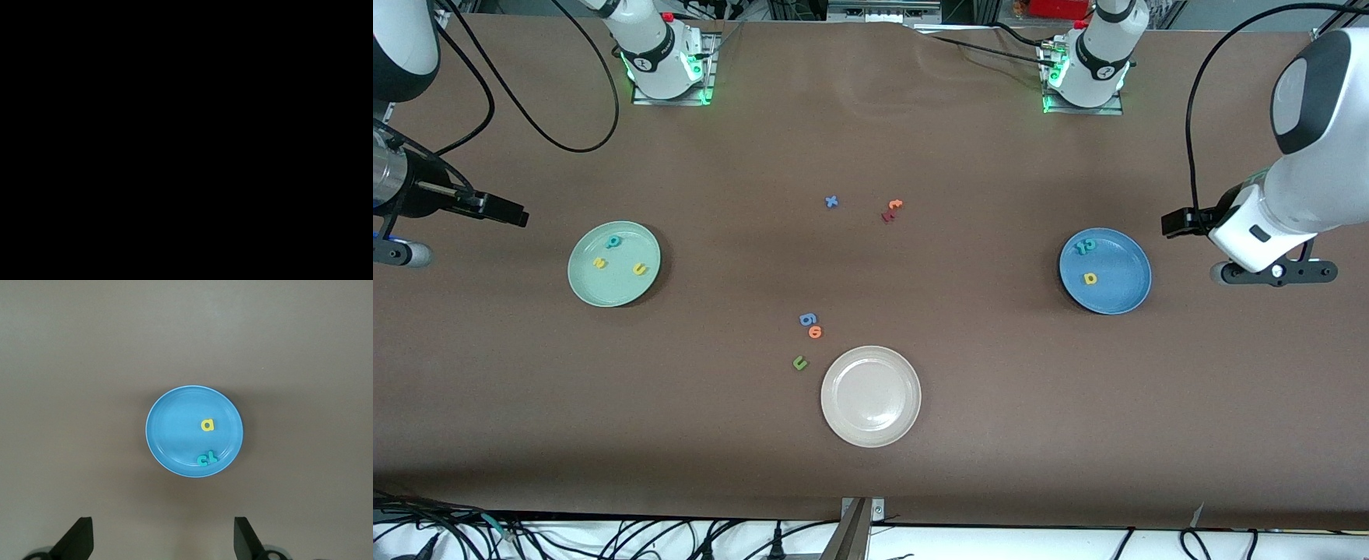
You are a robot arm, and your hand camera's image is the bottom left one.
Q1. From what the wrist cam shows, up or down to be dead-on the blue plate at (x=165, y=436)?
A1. up

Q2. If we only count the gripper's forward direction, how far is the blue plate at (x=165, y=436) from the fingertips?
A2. roughly 35.4 cm

